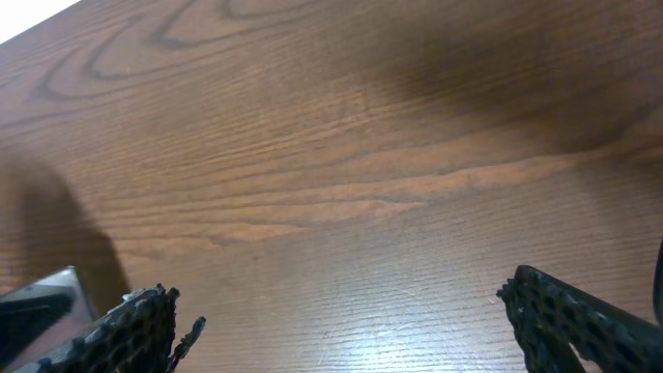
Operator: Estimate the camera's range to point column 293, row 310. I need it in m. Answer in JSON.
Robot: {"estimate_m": 0.297}
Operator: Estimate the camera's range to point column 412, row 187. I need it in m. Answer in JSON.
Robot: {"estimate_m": 0.276}
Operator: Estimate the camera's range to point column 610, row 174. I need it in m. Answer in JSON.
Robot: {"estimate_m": 0.234}
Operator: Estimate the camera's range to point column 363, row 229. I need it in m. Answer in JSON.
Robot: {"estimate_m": 0.285}
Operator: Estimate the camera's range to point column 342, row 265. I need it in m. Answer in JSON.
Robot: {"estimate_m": 0.288}
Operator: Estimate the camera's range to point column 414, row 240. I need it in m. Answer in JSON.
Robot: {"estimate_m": 0.271}
